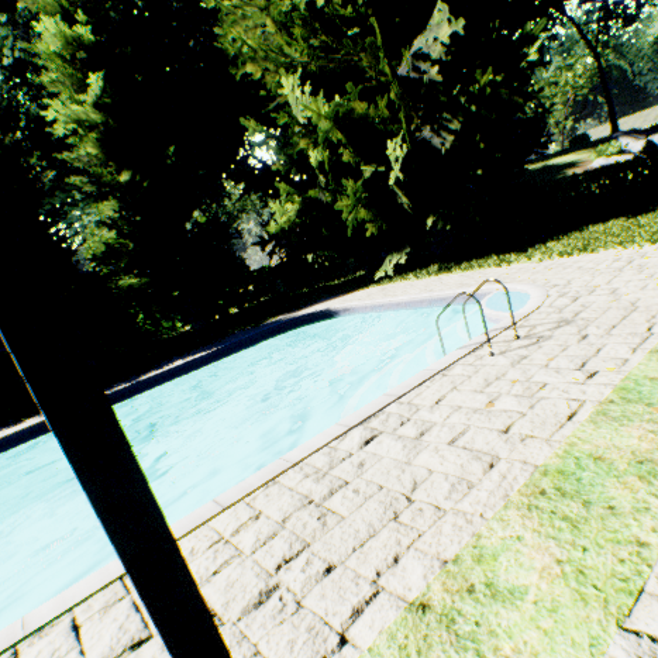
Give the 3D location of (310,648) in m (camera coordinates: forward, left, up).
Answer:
(2.48, 0.10, -1.84)

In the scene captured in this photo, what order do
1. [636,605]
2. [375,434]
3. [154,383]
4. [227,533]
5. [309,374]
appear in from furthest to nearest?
1. [309,374]
2. [154,383]
3. [375,434]
4. [227,533]
5. [636,605]

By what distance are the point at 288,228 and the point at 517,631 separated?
18.8 metres

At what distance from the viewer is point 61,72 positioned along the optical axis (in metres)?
20.5

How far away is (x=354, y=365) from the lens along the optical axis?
50.2 ft

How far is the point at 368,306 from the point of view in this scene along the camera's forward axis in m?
14.7

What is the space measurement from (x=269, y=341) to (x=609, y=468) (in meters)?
13.5

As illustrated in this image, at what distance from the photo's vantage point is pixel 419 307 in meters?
12.9

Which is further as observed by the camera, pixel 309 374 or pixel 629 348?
pixel 309 374

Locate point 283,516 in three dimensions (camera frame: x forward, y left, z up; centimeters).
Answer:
(393, 39, -167)

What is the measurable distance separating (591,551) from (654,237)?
10.7 meters

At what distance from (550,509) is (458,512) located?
2.09ft

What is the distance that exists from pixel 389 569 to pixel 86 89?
23963 mm

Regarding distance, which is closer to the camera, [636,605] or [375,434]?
[636,605]

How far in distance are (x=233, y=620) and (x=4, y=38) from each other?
30514 millimetres

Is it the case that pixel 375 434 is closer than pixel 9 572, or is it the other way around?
pixel 375 434

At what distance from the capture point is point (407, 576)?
9.02ft

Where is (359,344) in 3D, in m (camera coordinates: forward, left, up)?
(15.70, -1.14, -0.60)

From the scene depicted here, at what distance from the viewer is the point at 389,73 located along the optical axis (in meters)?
14.9

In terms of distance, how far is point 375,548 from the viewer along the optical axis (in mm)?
3112

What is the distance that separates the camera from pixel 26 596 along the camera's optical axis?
892 cm

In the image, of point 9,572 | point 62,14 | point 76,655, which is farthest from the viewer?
point 62,14

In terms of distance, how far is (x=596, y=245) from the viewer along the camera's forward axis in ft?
38.3
